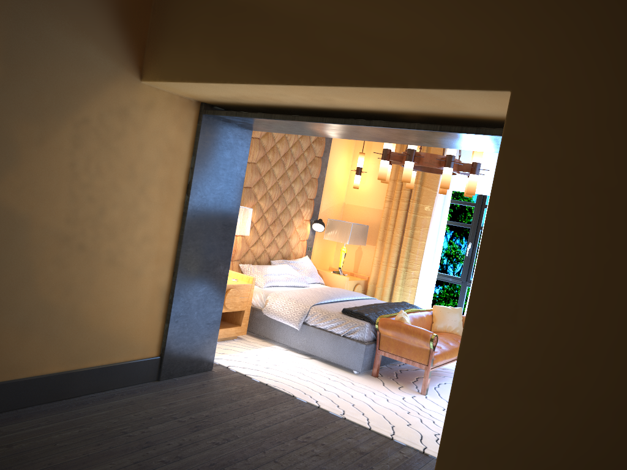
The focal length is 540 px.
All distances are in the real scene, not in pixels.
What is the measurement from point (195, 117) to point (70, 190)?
3.74 feet

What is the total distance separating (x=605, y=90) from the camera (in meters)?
2.10

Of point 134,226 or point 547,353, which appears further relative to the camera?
point 134,226

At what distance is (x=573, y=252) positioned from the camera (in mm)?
2138

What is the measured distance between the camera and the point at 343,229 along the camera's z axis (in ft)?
24.8

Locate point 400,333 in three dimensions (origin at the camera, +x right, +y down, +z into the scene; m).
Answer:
(0.83, 0.83, 5.20)

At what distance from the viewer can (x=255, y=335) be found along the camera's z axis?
6155 millimetres

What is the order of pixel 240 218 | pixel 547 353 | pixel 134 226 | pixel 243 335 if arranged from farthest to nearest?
1. pixel 243 335
2. pixel 240 218
3. pixel 134 226
4. pixel 547 353

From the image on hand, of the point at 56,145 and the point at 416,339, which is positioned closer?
the point at 56,145

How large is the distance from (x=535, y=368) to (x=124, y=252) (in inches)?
110

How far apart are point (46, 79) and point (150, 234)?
1.27m

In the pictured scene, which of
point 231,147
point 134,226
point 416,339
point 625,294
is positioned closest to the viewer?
point 625,294

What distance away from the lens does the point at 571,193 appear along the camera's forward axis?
7.05 feet

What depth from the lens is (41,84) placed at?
3156 mm

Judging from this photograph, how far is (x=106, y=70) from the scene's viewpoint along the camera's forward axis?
136 inches

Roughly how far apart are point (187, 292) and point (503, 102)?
9.27 ft

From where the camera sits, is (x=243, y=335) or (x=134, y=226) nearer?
(x=134, y=226)

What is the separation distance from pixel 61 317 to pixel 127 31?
192 cm

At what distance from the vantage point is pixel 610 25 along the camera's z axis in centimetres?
209

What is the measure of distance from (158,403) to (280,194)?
359cm

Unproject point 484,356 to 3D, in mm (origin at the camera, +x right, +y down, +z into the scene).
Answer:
(728, 470, 2318)

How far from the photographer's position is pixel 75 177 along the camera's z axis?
11.3ft

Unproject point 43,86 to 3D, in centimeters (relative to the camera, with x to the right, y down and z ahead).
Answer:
(-157, -93, 317)
